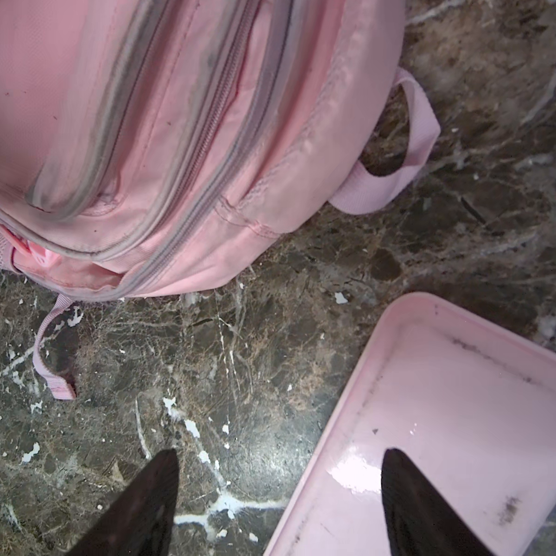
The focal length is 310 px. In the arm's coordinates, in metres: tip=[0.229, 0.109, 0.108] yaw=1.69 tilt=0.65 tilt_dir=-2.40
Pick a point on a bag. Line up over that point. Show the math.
Bag: pixel (133, 135)
Where the gripper would land: (341, 387)
Offset right in the image ≈ -0.089 m
Offset up in the image ≈ 0.128 m
Image right, in the arm's axes = (cos(yaw), sin(yaw)) = (cos(1.69), sin(1.69)) = (-0.119, 0.993)
Image up, in the arm's axes = (-sin(yaw), cos(yaw)) = (-0.993, -0.119)
Move = offset right * image right + offset up * image up = -0.089 * (-0.119, 0.993) + 0.128 * (-0.993, -0.119) = (-0.117, -0.104) m
New position = tip + move = (0.229, 0.109) + (-0.117, -0.104) = (0.112, 0.005) m
Distance to move = sqrt((-0.117)^2 + (-0.104)^2) = 0.157 m
Lined up already (within 0.02 m)? 0.157 >= 0.02, so no
